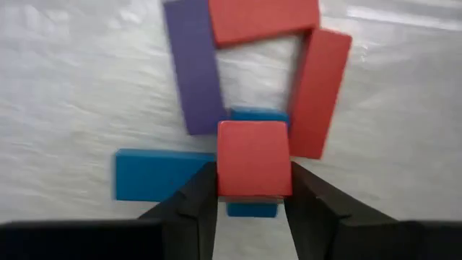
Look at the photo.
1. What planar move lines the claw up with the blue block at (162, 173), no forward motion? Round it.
Just 2 inches to the left and 1 inch down.
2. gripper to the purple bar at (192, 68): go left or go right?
Should be left.
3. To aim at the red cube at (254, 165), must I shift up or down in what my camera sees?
Up from the camera's view.
